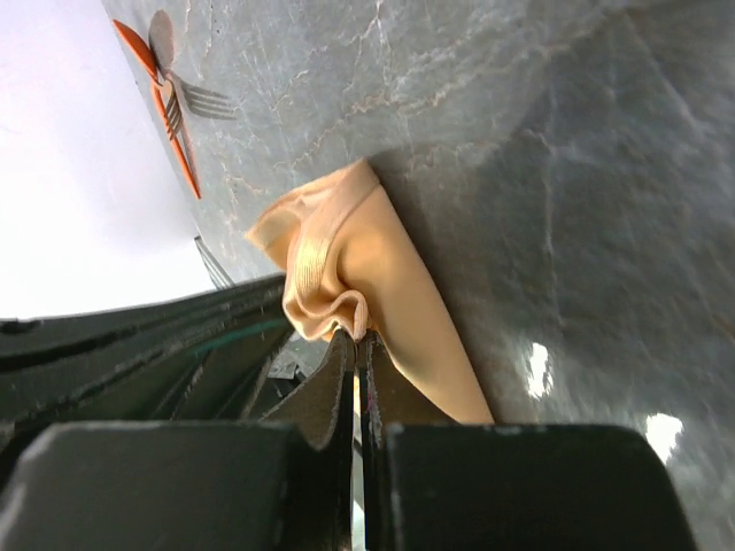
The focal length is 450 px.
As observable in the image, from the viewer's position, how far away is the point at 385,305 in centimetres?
13.1

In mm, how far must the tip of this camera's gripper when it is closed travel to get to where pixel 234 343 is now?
40

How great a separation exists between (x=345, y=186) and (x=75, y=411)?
0.09 metres

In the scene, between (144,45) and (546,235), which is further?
(144,45)

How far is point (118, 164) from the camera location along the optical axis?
23.04 inches

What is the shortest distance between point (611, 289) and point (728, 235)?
23 millimetres

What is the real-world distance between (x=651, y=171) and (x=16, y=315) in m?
0.74

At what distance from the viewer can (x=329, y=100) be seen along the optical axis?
0.14m

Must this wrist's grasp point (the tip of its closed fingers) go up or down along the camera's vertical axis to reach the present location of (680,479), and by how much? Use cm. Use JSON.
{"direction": "down", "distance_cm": 1.9}

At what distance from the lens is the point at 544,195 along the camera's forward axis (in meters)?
0.09

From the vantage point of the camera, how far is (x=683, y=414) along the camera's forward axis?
0.08 m

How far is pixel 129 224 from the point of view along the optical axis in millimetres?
626

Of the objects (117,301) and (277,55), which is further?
(117,301)

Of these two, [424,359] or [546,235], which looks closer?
[546,235]

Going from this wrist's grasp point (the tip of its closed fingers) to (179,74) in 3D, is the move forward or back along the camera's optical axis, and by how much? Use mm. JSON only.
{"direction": "forward", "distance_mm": 148}

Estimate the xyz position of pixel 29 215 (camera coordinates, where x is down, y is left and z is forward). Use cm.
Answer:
(-7.7, 42.1, 55.6)

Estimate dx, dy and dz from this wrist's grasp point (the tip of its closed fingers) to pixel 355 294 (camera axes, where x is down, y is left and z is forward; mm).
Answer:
(-15, 1, -16)

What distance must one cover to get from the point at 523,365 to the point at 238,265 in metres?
0.36

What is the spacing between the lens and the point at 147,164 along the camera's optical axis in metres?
0.60

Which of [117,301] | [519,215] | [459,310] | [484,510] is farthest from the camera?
[117,301]

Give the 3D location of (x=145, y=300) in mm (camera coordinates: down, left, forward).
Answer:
(36, 339, 687)

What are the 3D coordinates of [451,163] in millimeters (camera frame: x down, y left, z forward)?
(-26, -20, 105)

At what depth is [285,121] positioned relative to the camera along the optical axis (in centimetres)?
17.9

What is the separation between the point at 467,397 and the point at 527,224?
0.205ft

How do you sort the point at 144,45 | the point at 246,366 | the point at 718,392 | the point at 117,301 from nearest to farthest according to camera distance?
1. the point at 718,392
2. the point at 246,366
3. the point at 144,45
4. the point at 117,301

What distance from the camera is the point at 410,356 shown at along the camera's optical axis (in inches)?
5.18
